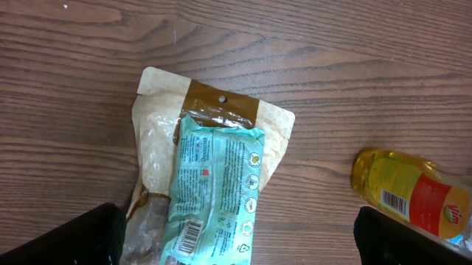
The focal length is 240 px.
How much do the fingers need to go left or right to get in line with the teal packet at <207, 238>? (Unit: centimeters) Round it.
2 cm to the left.
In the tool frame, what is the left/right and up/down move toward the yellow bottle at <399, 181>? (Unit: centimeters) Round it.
15 cm to the right, 7 cm down.
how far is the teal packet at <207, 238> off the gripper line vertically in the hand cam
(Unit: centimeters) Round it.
9 cm down.
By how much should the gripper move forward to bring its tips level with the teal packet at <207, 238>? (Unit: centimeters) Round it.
7 cm.
